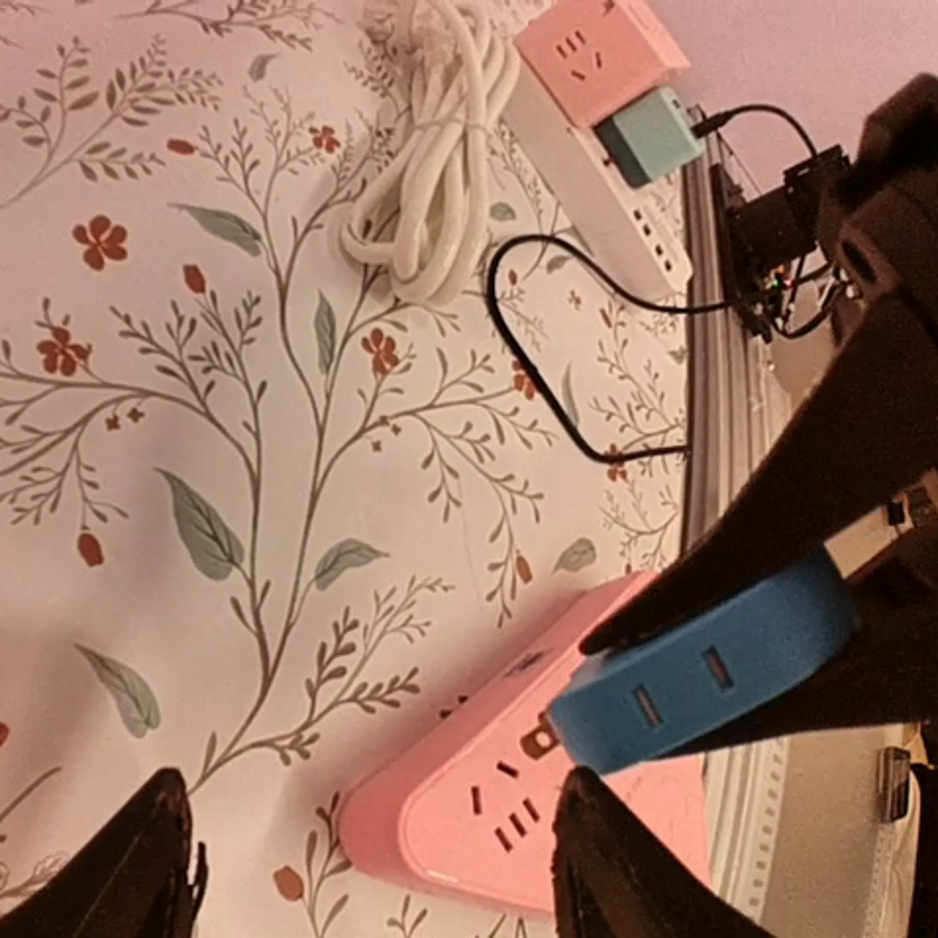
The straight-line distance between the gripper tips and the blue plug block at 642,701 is 1.7 in.
